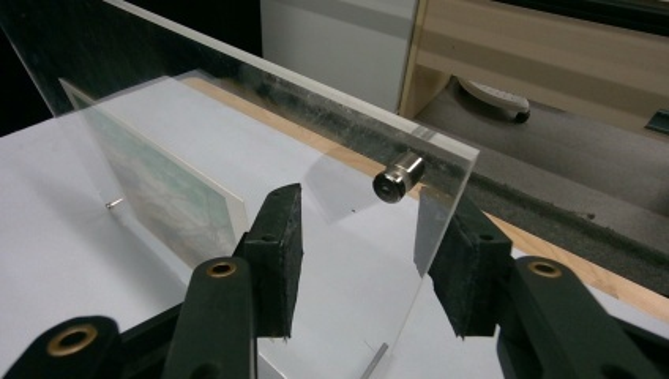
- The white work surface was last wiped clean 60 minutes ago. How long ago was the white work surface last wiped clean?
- The white work surface was last wiped clean 60 minutes ago.
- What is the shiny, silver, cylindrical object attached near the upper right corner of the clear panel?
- It is a metal standoff.
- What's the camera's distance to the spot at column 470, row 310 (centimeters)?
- I'd estimate 7.8 centimeters.
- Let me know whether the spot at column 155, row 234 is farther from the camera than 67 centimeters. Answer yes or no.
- No
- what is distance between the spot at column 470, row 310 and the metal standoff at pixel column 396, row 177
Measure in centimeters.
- 3.5 centimeters or so.
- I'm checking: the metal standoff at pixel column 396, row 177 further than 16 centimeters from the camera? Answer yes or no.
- No
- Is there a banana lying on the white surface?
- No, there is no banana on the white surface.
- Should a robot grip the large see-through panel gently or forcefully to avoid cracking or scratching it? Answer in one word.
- Gently
